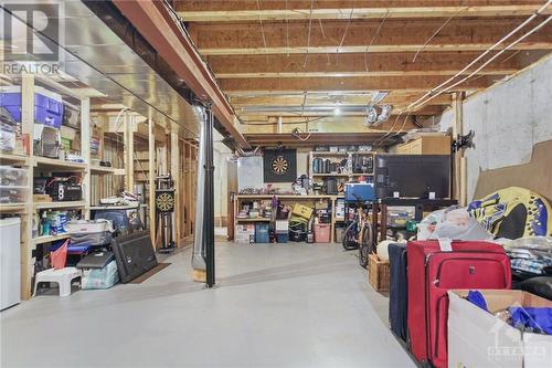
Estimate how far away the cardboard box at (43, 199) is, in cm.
350.9
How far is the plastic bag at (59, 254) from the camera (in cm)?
363.7
